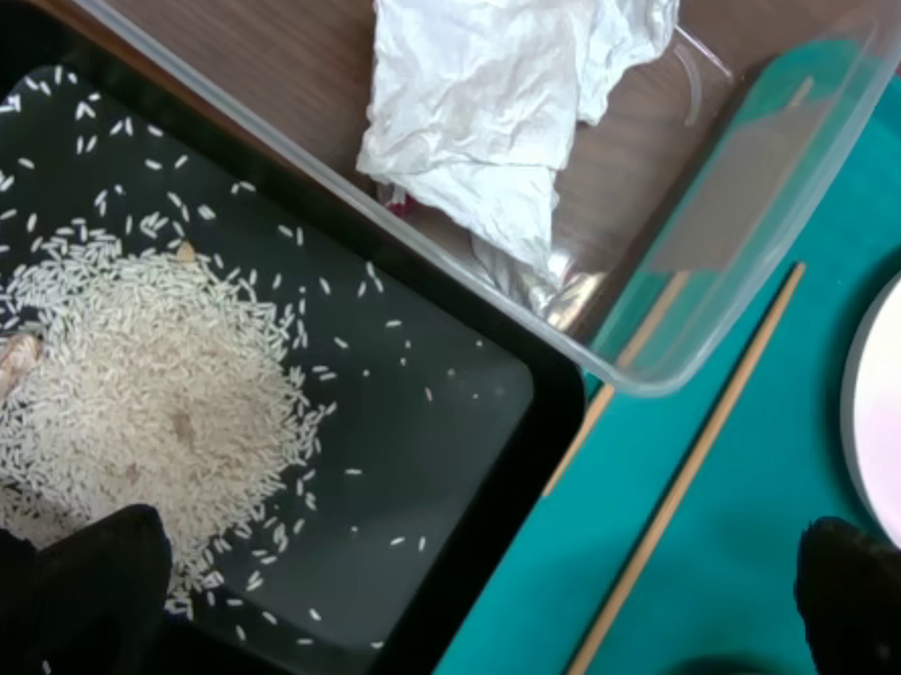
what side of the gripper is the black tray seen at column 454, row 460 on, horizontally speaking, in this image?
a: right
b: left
b
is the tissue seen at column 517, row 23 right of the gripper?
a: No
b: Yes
b
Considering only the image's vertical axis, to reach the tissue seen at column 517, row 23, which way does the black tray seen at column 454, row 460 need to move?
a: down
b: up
b
